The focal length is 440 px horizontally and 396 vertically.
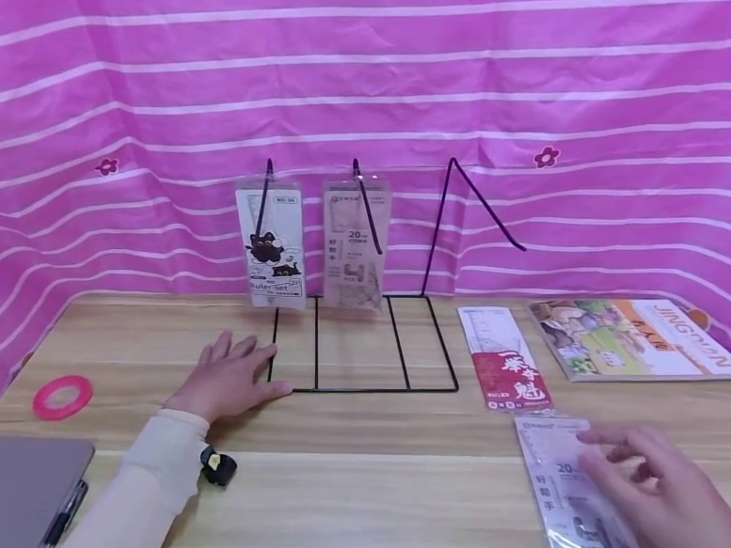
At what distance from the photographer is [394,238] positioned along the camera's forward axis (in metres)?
0.690

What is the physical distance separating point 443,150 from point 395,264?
22.0cm

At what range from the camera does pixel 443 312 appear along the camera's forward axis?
743 mm

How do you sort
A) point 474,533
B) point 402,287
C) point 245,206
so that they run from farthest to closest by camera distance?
point 402,287, point 245,206, point 474,533

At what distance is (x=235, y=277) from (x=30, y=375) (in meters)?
0.317

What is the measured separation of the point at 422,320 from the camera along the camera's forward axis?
720mm

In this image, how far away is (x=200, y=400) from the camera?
460 millimetres

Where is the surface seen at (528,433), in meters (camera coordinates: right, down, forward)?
(0.192, 0.211, 0.561)

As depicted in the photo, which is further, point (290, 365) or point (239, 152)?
point (290, 365)

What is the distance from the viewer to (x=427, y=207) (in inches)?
25.71

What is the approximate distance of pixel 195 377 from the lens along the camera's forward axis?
51.1 cm

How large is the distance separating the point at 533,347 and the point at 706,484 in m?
0.274

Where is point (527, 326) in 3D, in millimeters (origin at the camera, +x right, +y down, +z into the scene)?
(244, 88, 711)

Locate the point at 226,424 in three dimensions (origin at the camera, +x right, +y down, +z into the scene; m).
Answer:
(-0.175, 0.208, 0.537)

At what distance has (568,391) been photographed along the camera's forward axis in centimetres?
61.5

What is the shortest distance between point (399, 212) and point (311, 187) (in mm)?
151

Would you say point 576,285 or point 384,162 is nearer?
point 384,162

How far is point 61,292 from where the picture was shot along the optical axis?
0.656 meters

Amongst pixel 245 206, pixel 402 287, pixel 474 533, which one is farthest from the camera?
pixel 402 287

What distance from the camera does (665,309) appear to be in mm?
765

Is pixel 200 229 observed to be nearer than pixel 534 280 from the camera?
Yes

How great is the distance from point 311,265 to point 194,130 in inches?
10.83

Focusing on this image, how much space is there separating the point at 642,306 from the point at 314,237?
543 mm
